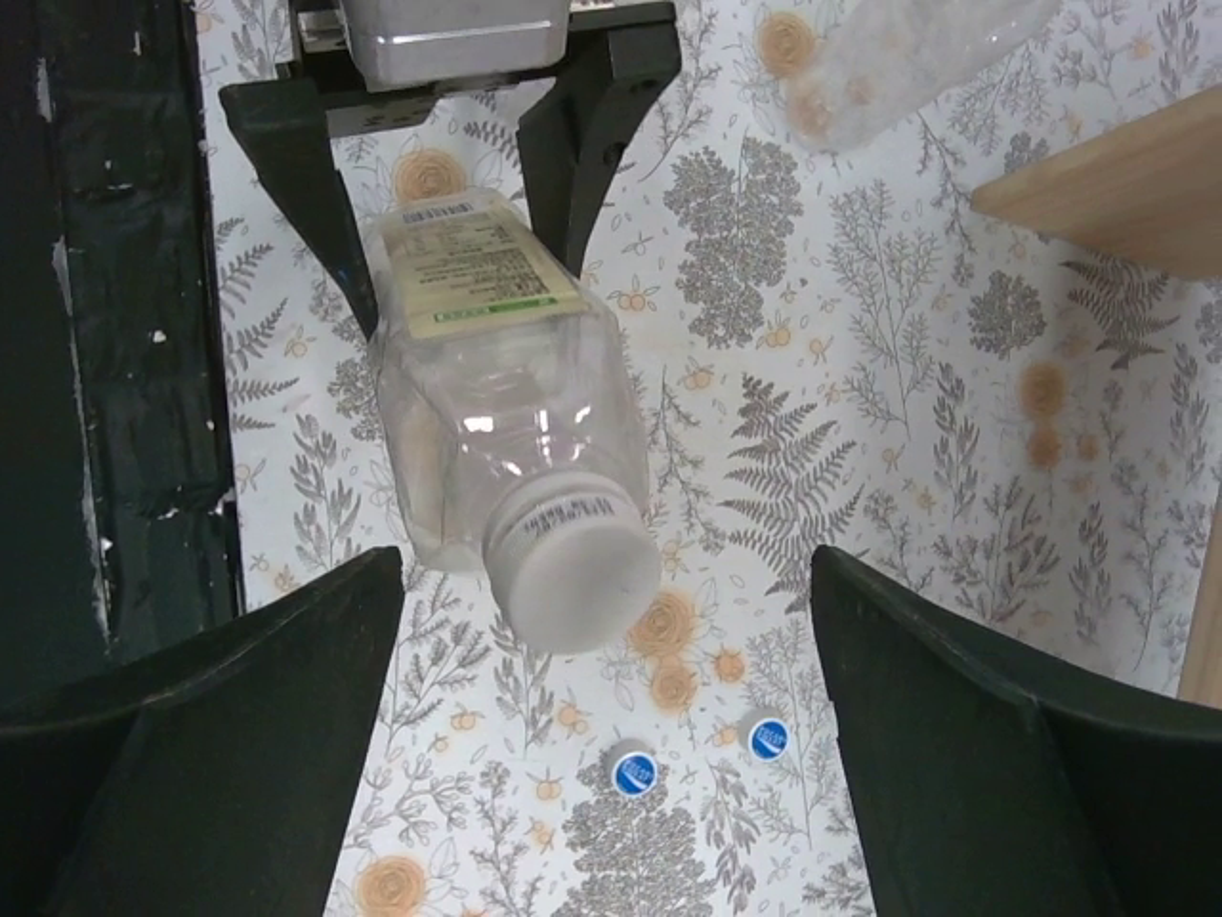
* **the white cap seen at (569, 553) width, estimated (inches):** 1.4
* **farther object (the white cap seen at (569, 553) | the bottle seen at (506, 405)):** bottle
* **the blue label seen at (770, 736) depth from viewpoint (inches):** 18.5
